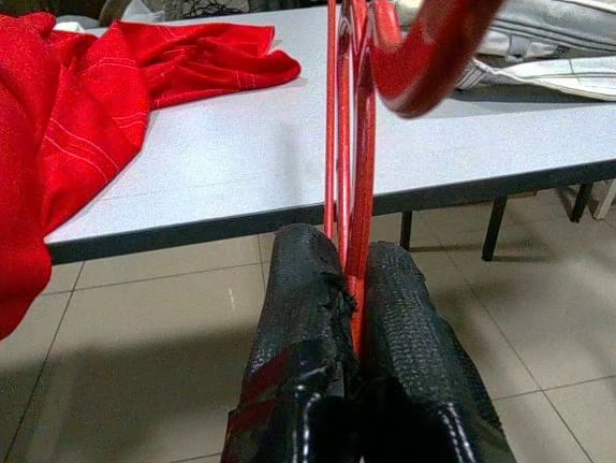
Operator: I'm trying to tell which is farther from the camera, point 232,44 or point 261,323.
Robot: point 232,44
Operator: Depth reading at point 129,131 in centimetres? Number only.
Robot: 35.0
Operator: What's the camera depth reading for point 381,328 in centimetres? Number only.
Robot: 6.6
Operator: Estimate how far from the lens point 375,367 is. Give it in centimetres. Number only.
Robot: 6.2
Operator: Quick one: depth of point 226,77 in centimetres? Number only.
Robot: 43.7
Operator: Estimate how far from the lens point 60,113 is. Give it in centimetres. Number only.
Robot: 31.8
Operator: Compute the norm of the vector from point 226,77 to point 232,44. Give it in centimetres. Number only.
Robot: 13.3
